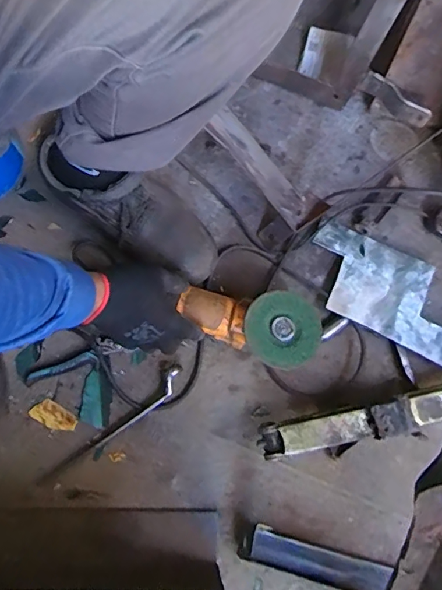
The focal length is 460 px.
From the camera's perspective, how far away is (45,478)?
0.63m

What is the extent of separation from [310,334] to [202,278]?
0.551 feet

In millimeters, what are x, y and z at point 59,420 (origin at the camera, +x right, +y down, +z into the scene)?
(-230, 170, 657)

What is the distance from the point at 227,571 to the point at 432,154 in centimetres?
69.7

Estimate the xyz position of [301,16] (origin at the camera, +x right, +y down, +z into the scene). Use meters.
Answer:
(0.144, -0.505, 0.794)

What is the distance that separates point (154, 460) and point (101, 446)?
0.248 ft

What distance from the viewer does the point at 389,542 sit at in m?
0.67

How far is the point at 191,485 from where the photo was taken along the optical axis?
66.6 cm

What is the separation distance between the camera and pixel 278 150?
0.76 m

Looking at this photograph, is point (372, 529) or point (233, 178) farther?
point (233, 178)

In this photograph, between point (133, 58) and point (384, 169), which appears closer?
point (133, 58)

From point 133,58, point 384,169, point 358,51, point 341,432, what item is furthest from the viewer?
point 384,169

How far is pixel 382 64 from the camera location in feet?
2.32

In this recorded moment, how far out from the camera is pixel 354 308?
2.307 ft

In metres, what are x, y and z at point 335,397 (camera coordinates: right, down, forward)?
(0.159, 0.137, 0.703)

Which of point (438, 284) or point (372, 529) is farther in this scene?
point (438, 284)

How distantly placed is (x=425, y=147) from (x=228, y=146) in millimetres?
346

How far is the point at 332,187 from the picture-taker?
76.1 cm

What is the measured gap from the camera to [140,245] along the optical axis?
0.64 metres

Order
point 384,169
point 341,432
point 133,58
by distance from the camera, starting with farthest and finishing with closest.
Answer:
point 384,169
point 341,432
point 133,58

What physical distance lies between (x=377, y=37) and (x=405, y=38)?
0.04 m

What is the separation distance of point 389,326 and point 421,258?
12.8cm

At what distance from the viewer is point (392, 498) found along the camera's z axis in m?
0.68
